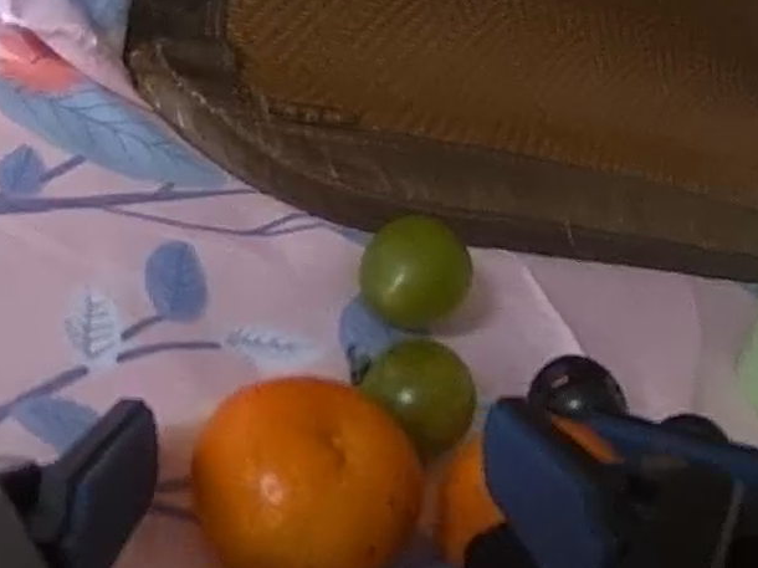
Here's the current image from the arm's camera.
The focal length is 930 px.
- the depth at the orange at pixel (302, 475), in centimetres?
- The depth is 14.9 centimetres.
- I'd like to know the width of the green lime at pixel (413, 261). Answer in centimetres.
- 2.8 centimetres
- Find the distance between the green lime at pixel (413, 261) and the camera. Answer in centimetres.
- Around 23.1 centimetres.
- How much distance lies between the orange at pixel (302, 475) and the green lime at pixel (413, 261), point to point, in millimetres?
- Around 91 millimetres.
